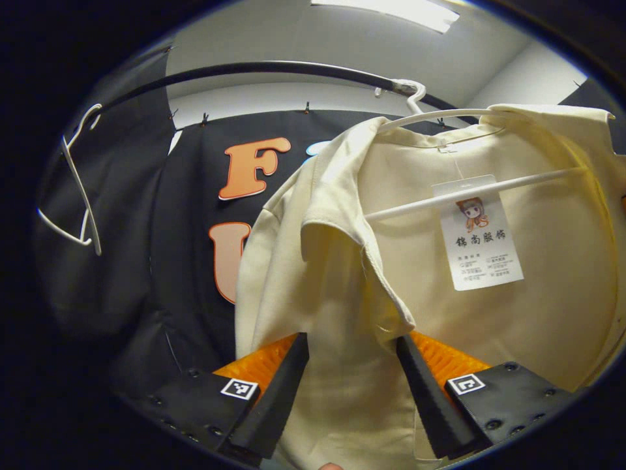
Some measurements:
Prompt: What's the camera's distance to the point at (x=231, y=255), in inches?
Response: Approx. 25.5 in

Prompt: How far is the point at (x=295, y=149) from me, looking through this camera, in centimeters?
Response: Approx. 80.6 cm

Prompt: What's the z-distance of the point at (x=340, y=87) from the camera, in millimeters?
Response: Approx. 1467 mm

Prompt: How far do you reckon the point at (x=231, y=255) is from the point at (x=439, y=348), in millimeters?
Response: Approx. 655 mm

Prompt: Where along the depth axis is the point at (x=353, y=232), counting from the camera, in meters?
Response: Approx. 0.117 m

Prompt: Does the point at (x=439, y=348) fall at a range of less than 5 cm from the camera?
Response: No

